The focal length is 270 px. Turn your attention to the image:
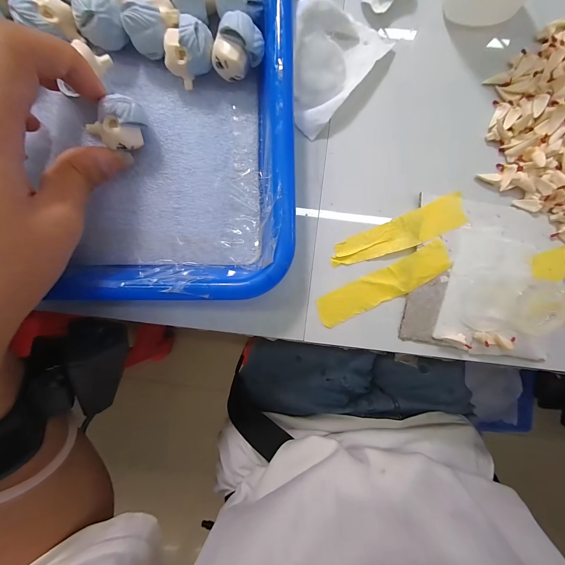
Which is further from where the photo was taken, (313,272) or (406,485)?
(406,485)

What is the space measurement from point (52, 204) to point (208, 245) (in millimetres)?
71

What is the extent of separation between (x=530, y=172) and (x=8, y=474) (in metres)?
0.329

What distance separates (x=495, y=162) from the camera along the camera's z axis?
161 mm

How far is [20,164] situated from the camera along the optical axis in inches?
4.10

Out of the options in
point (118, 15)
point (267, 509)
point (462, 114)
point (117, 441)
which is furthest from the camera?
point (117, 441)

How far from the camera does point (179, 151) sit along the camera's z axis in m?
0.155

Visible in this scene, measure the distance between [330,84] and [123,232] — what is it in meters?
0.149

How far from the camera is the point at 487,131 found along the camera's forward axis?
0.160 meters

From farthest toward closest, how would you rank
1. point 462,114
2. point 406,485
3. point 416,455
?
point 416,455, point 406,485, point 462,114

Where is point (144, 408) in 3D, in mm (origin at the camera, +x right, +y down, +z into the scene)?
(-461, 418, 887)

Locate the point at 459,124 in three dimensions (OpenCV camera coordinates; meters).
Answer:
(0.109, -0.097, 0.163)

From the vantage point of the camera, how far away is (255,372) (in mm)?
332

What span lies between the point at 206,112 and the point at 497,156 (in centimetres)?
17.7

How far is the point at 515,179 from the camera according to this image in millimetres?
156

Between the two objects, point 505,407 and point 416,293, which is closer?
point 416,293

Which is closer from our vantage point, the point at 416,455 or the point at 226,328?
the point at 226,328

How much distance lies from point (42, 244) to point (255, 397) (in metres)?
0.270

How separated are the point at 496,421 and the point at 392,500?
969 millimetres

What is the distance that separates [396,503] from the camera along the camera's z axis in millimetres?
211

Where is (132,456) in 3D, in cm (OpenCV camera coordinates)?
(-47.8, 55.4, 84.7)

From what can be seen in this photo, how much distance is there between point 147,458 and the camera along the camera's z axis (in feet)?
2.870

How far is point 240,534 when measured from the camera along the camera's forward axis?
0.181 m
